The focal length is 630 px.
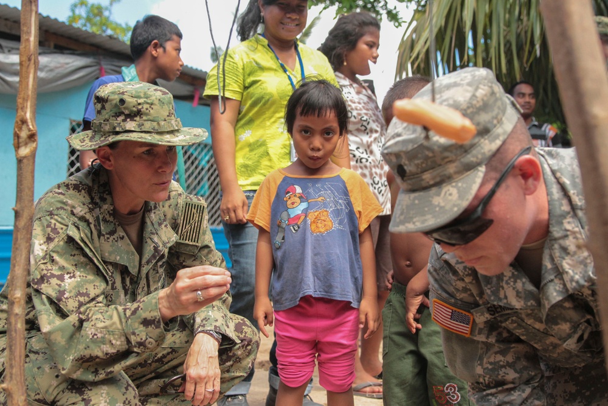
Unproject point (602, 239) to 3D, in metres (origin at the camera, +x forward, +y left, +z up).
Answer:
(1.07, -0.50, -0.06)

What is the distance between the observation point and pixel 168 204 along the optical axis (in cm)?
263

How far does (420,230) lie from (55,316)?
1.31 m

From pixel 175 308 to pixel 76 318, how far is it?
332 millimetres

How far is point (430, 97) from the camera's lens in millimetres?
1533

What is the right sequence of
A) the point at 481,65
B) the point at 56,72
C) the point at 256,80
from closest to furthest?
the point at 256,80 < the point at 481,65 < the point at 56,72

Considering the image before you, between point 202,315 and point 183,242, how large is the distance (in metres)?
0.32

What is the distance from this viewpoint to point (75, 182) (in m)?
2.38

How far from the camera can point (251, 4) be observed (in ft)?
11.7

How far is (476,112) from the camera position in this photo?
1.49 meters

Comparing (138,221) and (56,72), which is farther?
(56,72)

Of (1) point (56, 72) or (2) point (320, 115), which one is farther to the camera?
(1) point (56, 72)

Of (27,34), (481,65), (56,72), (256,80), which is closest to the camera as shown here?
(27,34)

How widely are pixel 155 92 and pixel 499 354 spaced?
154cm

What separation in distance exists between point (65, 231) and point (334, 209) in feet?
3.79

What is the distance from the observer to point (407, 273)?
9.36 feet

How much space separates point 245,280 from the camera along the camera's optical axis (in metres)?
3.09

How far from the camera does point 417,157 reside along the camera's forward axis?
1502 mm

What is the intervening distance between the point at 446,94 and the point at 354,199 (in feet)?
4.50

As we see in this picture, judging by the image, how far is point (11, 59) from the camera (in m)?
6.73

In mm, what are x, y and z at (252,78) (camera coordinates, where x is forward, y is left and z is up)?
(3207, 261, 630)

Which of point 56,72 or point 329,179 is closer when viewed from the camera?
point 329,179

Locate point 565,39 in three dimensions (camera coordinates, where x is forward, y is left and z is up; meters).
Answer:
(1.04, -0.43, 0.27)
